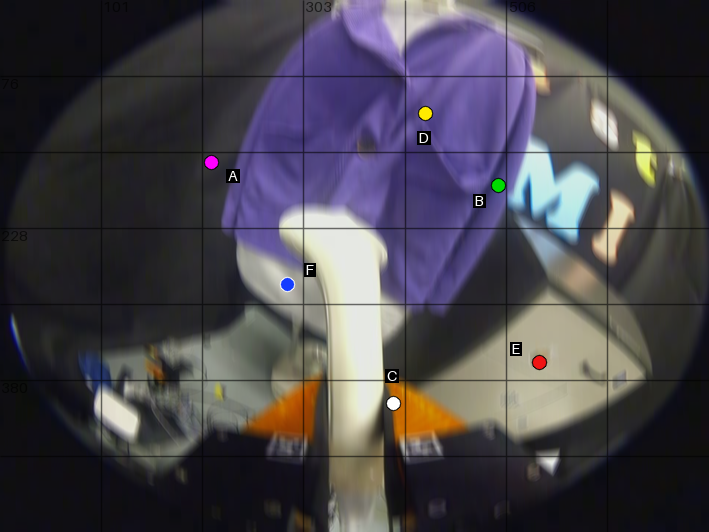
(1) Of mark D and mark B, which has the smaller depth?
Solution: mark D
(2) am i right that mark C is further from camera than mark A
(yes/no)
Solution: no
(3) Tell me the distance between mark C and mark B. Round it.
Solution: 10 in
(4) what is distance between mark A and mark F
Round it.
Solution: 25 in
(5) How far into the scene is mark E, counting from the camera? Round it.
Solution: 9 in
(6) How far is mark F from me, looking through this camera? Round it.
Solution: 14 in
